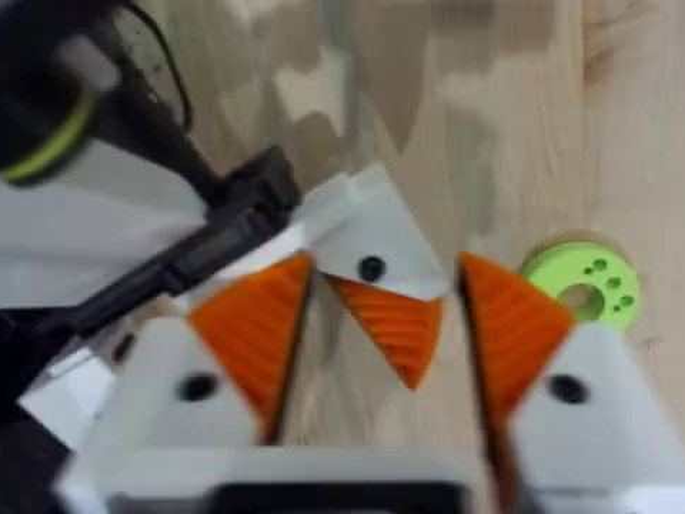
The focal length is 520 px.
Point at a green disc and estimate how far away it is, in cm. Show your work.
Location: (580, 266)
Endpoints: (548, 248), (636, 314)
Span in pixels = √((636 - 548)² + (314 - 248)²) = 110 px
Physical span ≈ 8.3 cm
Distance = focal length × physical span / span in pixels = 520 × 8.3 / 110 = 39.2 cm
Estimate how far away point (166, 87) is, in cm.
34.3
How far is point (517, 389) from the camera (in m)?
0.120
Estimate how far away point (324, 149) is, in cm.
35.8
